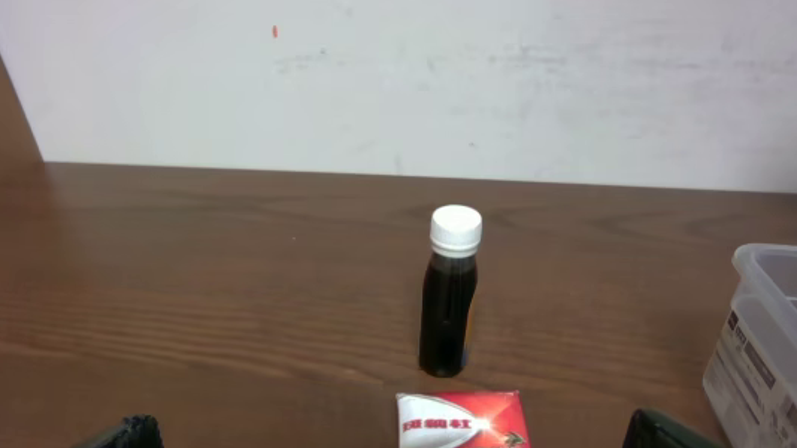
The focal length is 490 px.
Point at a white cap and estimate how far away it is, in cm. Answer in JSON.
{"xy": [457, 220], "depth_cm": 28.0}
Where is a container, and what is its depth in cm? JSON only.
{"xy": [782, 368], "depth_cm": 22.3}
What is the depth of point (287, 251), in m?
0.471
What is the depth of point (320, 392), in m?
0.321
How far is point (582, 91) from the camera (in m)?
0.529
